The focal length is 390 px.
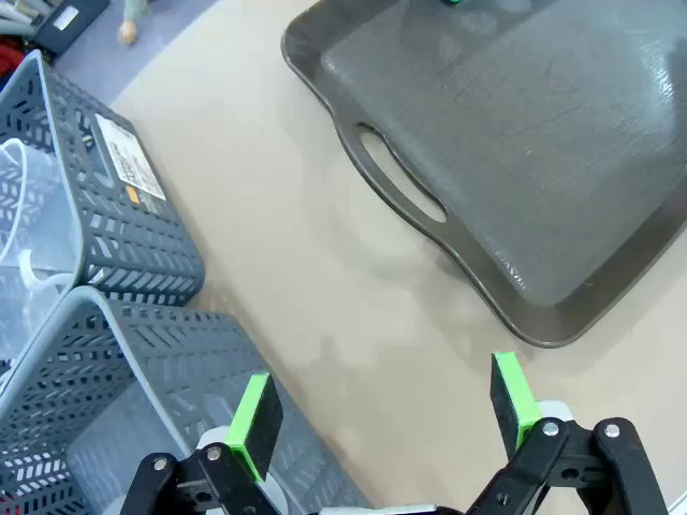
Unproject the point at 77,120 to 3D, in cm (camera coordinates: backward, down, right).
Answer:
(-21.6, -10.1, -18.9)

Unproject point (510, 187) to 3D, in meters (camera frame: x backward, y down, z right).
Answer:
(-0.230, -0.049, 0.105)

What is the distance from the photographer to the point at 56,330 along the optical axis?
0.158m

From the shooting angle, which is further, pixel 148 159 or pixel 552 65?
pixel 148 159

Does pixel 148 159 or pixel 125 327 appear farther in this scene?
pixel 148 159

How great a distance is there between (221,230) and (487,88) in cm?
21.8

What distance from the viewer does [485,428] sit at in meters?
0.225

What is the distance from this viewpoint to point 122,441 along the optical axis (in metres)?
0.283

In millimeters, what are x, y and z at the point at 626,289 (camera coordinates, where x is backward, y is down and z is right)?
(-183, 15, 160)

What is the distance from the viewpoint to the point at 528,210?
22.6 centimetres

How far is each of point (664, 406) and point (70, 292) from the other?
1.200ft

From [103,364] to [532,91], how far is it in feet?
1.136

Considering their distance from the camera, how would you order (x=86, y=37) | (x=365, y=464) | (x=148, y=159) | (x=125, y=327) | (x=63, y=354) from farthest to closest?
(x=86, y=37)
(x=148, y=159)
(x=365, y=464)
(x=63, y=354)
(x=125, y=327)

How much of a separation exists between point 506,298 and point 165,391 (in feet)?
0.600

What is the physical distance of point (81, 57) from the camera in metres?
1.727

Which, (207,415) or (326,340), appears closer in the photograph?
(207,415)

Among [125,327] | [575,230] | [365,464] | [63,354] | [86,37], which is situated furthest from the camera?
[86,37]

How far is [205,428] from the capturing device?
15.2 centimetres

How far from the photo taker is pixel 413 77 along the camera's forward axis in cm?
25.2

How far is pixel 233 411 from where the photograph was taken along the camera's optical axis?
184 millimetres

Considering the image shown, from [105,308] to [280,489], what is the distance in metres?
0.119

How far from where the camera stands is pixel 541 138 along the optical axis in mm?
227

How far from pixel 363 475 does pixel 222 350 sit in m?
0.128
